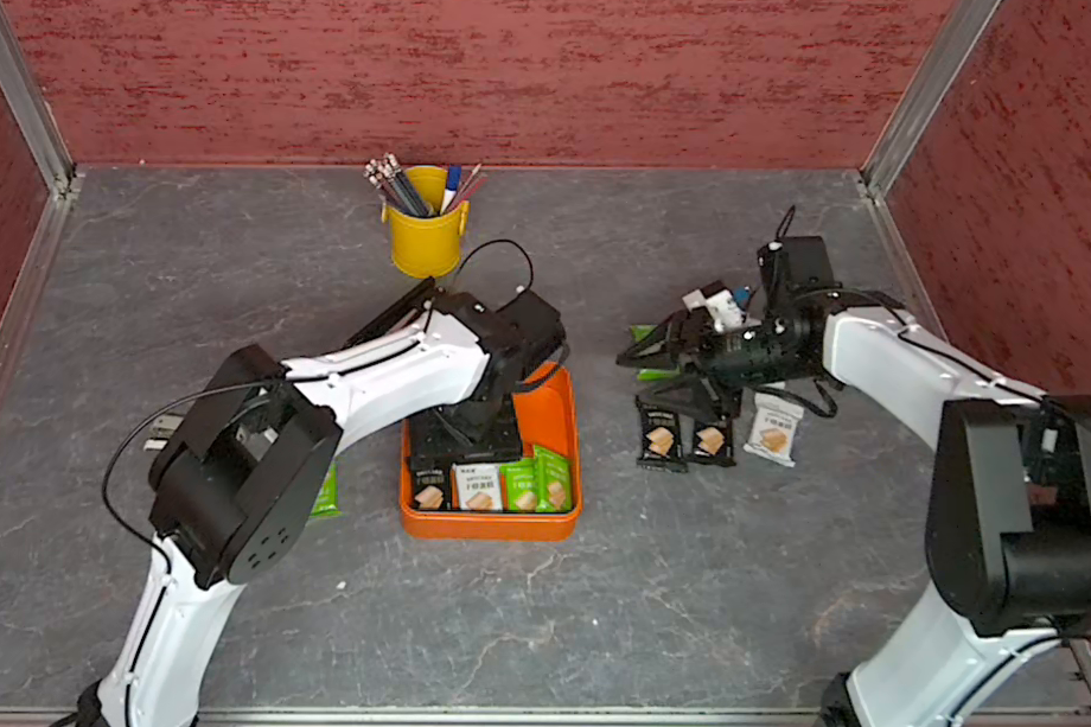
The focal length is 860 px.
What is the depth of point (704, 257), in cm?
114.8
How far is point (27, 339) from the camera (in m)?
1.070
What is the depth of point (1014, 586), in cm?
48.2
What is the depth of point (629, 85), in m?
1.158
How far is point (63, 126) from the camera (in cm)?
121.3
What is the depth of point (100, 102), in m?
1.182
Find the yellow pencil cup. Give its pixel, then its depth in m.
(425, 243), 1.074 m
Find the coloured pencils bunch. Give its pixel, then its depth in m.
(383, 173), 0.991 m
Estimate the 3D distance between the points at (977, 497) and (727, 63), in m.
0.748
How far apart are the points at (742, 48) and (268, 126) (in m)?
0.649
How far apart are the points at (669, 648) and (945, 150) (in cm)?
74.4
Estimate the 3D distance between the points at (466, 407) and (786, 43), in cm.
67.8
